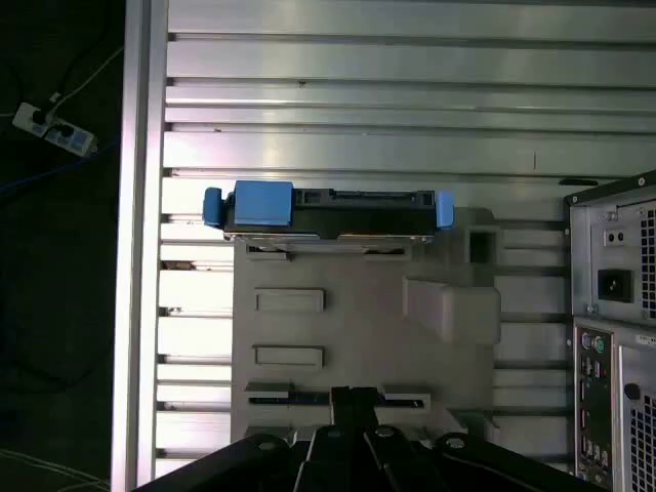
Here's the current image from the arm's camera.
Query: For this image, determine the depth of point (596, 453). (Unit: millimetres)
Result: About 308 mm
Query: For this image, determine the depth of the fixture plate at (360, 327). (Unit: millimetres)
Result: About 336 mm
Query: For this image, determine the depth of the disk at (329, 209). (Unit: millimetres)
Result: About 193 mm
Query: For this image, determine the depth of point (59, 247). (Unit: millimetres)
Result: About 1176 mm
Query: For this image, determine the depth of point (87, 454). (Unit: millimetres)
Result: About 1166 mm
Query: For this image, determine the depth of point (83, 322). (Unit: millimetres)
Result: About 1173 mm
